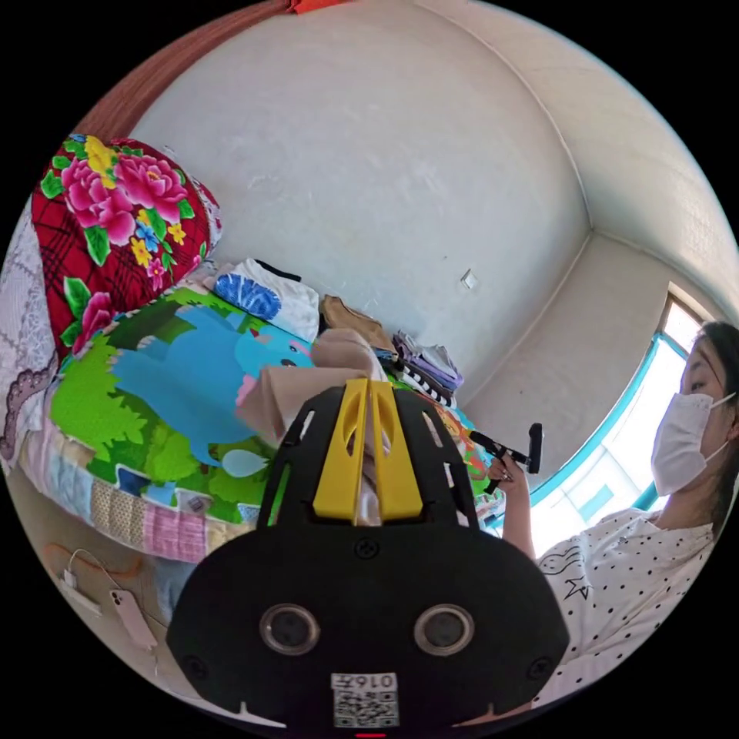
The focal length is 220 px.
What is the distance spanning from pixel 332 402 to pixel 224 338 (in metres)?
0.456

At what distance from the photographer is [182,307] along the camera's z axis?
382mm

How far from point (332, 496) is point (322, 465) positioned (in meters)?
0.013

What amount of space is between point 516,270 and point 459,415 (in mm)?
1107

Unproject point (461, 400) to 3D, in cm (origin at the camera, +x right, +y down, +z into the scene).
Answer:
(83.5, 23.3, 189.7)

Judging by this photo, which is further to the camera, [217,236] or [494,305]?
[494,305]

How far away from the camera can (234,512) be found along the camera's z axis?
0.622 ft

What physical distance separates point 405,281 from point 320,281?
44.5cm

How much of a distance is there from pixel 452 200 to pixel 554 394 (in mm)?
1558

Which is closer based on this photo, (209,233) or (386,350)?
(209,233)

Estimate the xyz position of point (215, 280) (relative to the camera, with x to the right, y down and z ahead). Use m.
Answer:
(-0.492, -0.300, 0.544)

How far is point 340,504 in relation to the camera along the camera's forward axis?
6.1cm

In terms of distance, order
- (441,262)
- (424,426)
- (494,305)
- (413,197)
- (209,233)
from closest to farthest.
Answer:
(424,426)
(209,233)
(413,197)
(441,262)
(494,305)

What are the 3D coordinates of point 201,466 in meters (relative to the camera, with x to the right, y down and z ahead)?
(-0.206, 0.111, 0.201)

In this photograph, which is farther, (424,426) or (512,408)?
(512,408)

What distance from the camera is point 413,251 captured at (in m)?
0.994

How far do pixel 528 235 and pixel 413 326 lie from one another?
1.066 m

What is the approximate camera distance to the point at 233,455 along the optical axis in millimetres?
246

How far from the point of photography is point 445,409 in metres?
1.021

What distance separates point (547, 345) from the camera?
1.489m

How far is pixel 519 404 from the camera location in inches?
61.02

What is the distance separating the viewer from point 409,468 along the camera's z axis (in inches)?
2.84

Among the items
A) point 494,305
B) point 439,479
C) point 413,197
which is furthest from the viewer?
point 494,305
